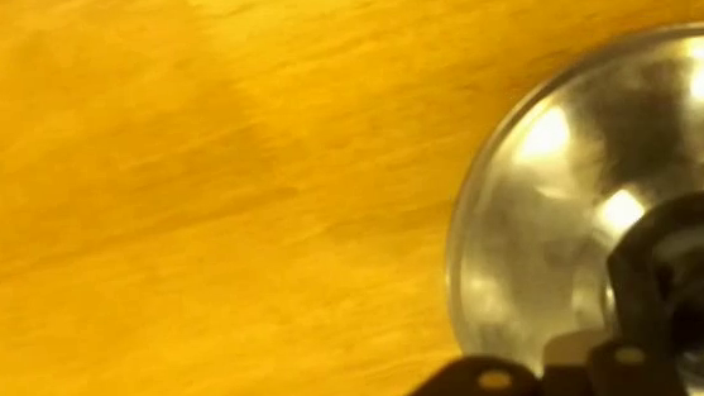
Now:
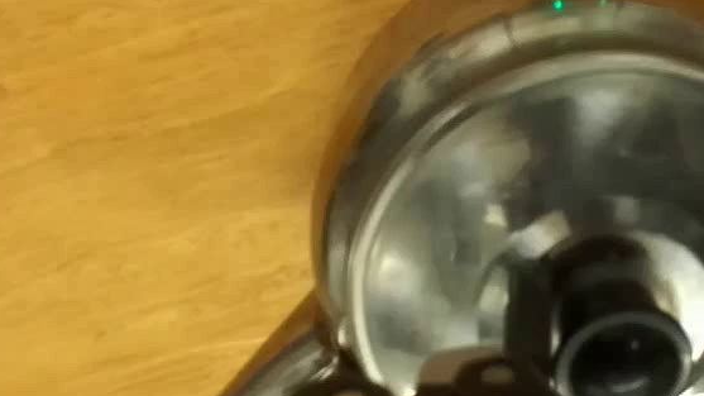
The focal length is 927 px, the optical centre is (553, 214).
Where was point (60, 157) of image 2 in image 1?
[330, 232]
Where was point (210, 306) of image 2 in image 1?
[424, 329]
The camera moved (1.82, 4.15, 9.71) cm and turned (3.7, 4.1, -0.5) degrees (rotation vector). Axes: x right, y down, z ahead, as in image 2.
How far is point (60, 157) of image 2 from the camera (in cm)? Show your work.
Same point in image 1: (330, 232)
Lens distortion: small
With the camera's turn undone = (330, 232) rotated by (-3.7, -4.1, 0.5) degrees = (257, 291)
Disparity in x = 257 − 60 = 197 px
Pixels from centre = 257 − 553 = -296 px
Depth = (focal length × move right − pixels from centre × move ahead) / disparity = (927 × 1.82 − (-296) × 9.71) / 197 = (1687.14 − (-2874.16)) / 197 = 4561.3 / 197 = 23.2 cm
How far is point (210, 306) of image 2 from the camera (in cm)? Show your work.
Same point in image 1: (424, 329)
Lens distortion: small
With the camera's turn undone = (424, 329) rotated by (-3.7, -4.1, 0.5) degrees = (353, 391)
Disparity in x = 353 − 210 = 143 px
Pixels from centre = 353 − 553 = -200 px
Depth = (focal length × move right − pixels from centre × move ahead) / disparity = (927 × 1.82 − (-200) × 9.71) / 143 = (1687.14 − (-1942)) / 143 = 3629.14 / 143 = 25.4 cm
